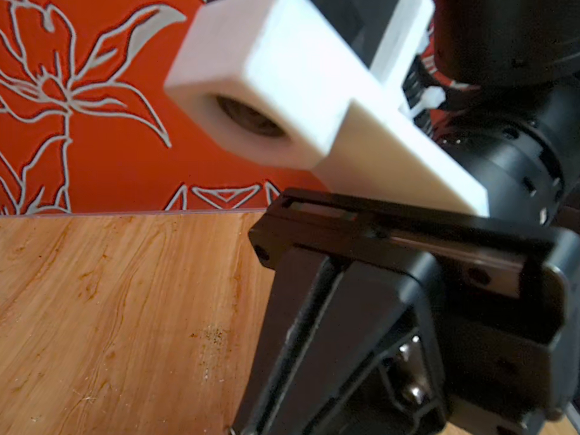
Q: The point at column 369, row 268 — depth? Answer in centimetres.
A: about 12.4cm
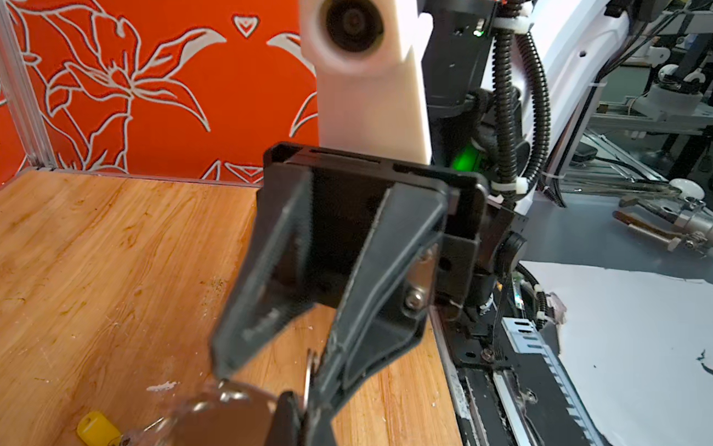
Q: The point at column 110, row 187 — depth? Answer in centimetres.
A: about 60.7cm
